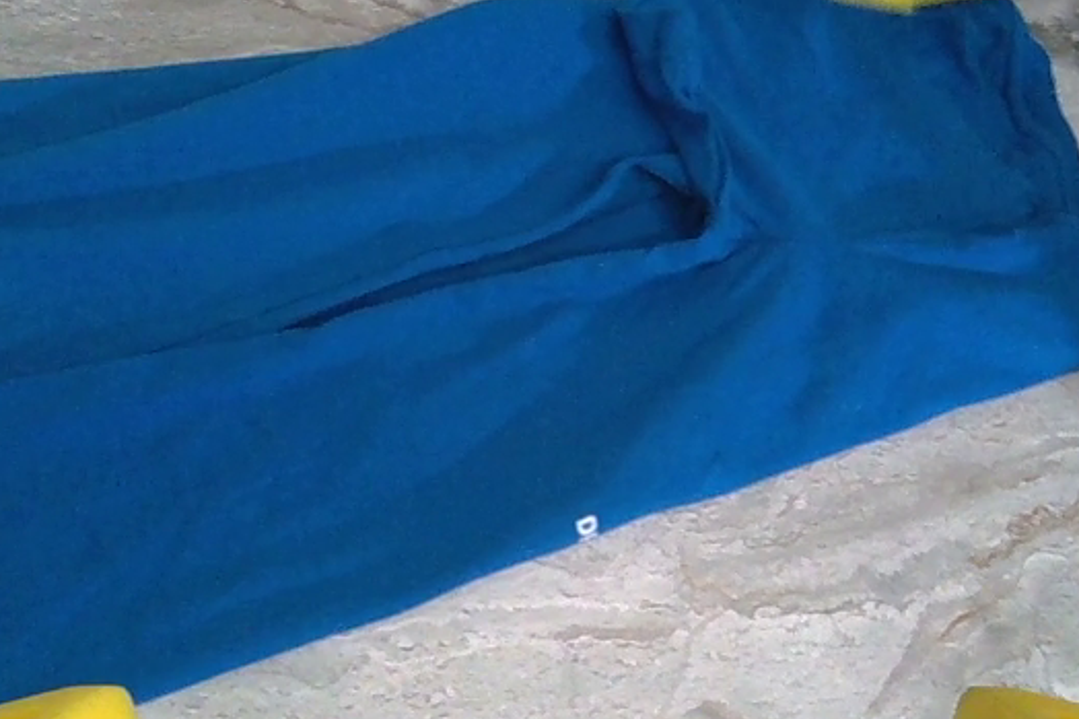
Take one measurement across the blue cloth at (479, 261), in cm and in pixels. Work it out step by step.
Real size: about 21.4 cm
Edges: (439, 19), (528, 556)
Size in the image = sqrt((528 - 439)^2 + (556 - 19)^2) = 544 px
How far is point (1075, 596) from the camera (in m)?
0.354
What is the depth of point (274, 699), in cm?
25.7
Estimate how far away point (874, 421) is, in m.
0.337
